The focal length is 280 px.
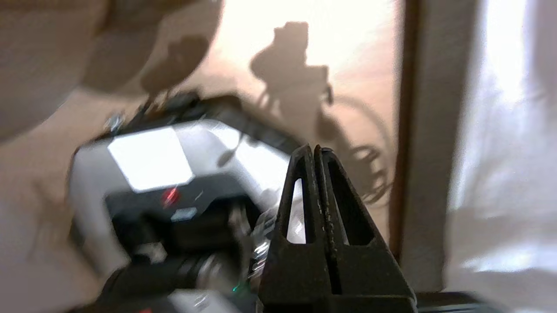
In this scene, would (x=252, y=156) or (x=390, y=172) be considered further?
(x=390, y=172)

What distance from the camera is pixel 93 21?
21.96 inches

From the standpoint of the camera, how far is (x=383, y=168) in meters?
0.759

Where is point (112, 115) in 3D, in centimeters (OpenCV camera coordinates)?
(-38.7, -9.9, 64.3)

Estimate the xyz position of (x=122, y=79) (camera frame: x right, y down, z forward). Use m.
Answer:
(-0.341, -0.171, 0.606)

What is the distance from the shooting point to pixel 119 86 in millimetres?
614

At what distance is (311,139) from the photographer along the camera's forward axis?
0.717 meters

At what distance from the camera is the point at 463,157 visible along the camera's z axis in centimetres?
38.0

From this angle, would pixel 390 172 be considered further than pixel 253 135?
Yes

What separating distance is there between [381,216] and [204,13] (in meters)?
0.711

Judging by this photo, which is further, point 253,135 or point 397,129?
point 397,129

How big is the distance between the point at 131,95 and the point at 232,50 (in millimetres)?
254

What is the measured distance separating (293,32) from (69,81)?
1.667 feet

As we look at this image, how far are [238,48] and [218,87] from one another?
9.3cm

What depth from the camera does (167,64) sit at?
58.3 cm

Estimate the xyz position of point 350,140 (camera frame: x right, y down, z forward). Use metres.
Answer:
(0.182, -0.046, 0.720)

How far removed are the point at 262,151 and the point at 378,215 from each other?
53.5 centimetres

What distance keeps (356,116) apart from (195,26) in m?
0.411

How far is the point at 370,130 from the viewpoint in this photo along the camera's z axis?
27.77 inches

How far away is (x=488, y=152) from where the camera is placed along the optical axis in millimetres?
349

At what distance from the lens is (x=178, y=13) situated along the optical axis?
1.760 ft
